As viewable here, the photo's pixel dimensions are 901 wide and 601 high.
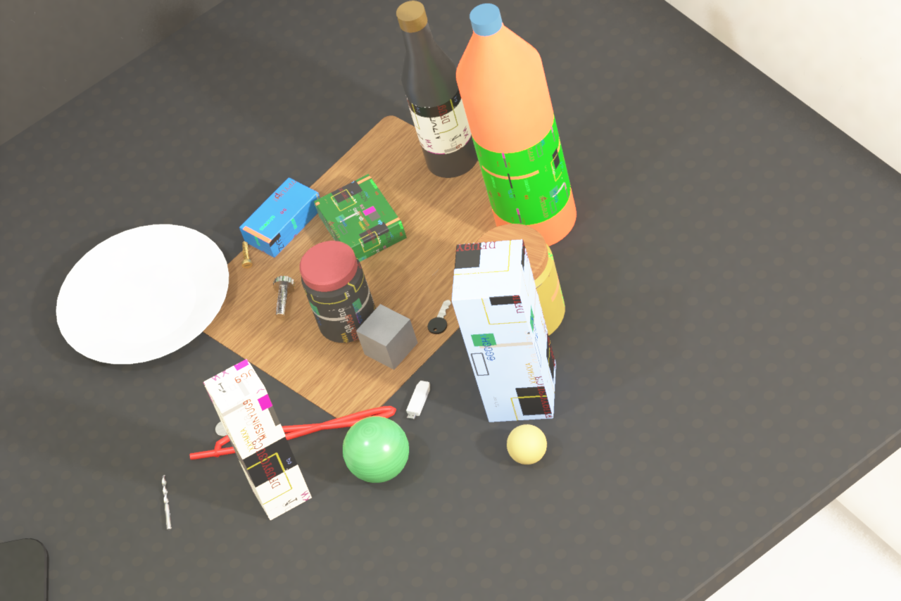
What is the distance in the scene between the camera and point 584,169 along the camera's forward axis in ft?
8.48

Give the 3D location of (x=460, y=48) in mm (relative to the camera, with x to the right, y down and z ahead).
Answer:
(11, -294, 2742)

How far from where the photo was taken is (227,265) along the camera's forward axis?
2565 millimetres

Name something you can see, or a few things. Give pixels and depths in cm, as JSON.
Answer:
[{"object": "bolt", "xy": [283, 290], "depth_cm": 253.6}]

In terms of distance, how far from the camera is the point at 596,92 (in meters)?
2.65

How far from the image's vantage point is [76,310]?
2.58 metres

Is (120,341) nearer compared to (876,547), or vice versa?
(120,341)

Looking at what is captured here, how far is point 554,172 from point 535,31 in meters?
0.33

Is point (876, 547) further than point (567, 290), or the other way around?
point (876, 547)

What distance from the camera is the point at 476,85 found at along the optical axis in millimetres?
2350

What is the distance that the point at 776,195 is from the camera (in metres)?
2.51

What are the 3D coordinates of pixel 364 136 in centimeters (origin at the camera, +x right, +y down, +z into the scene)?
(-9.8, -18.7, 268.0)

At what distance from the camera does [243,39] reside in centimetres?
282.4

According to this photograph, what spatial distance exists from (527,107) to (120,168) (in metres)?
0.59

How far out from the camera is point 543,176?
244.6 cm

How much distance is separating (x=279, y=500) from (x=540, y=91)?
1.603 ft

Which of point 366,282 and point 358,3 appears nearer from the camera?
point 366,282

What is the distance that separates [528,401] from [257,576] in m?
0.32
